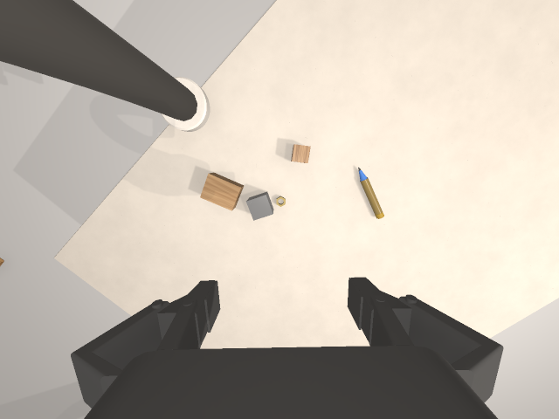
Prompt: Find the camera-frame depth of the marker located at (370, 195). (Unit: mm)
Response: I'd estimate 392 millimetres.

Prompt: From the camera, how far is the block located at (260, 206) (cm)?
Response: 37.3 centimetres, roughly.

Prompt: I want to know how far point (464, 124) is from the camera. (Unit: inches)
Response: I'd say 14.7 inches.

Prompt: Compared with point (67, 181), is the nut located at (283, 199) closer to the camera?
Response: Yep.

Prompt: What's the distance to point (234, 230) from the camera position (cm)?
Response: Maybe 43.0 centimetres.

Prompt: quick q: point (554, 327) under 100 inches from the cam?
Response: Yep.

